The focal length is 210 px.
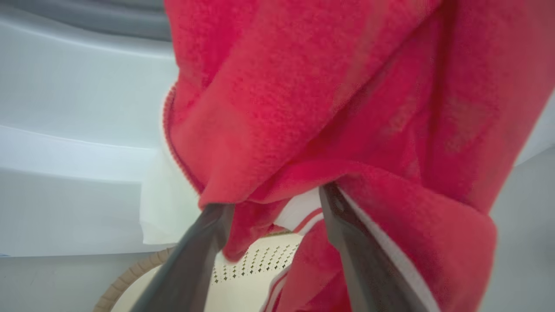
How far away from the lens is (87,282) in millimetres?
263

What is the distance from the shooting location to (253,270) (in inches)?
11.58

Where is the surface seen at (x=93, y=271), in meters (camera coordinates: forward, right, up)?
(0.271, -0.246, -0.163)

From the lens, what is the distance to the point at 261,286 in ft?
0.987

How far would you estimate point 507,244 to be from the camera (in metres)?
0.455

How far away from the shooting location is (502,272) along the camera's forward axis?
0.409 m

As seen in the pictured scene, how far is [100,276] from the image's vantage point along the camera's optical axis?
10.62 inches

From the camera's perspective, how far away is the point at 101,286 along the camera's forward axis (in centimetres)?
26.4

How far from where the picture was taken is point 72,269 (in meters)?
0.268

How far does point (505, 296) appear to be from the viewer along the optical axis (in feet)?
1.251
